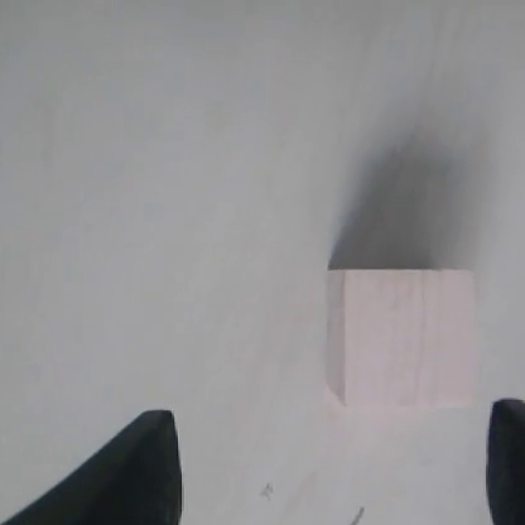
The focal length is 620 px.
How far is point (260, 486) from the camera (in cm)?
21.2
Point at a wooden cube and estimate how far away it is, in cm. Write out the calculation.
Position in the image: (399, 333)
Edge pixels: (400, 270), (400, 405)
Span in the image = 405 - 270 = 135 px
True span ≈ 3.9 cm
Distance = focal length · true span / span in the image = 620 · 3.9 / 135 = 17.9 cm
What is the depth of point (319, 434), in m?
0.21
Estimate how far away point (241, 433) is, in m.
0.21
